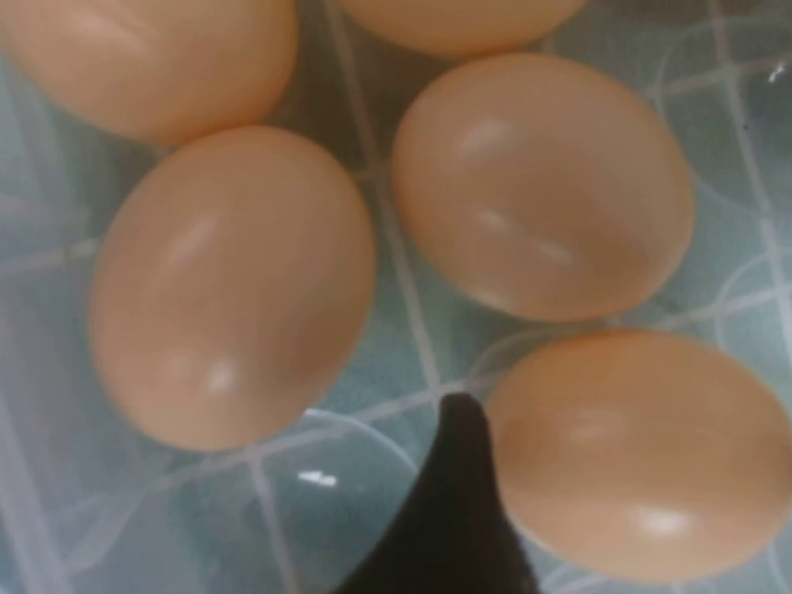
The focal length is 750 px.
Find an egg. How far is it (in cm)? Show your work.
Location: (232, 291)
Edges: (184, 448), (279, 131)
Size in pixels = √((279 − 184)² + (448 − 131)²) = 331 px
Physical size ≈ 5.1 cm
Depth = focal length × physical size ÷ size in pixels = 750 × 5.1 ÷ 331 = 11.6 cm
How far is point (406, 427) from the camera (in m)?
0.154
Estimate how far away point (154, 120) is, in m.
0.118
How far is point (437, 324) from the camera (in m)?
0.154
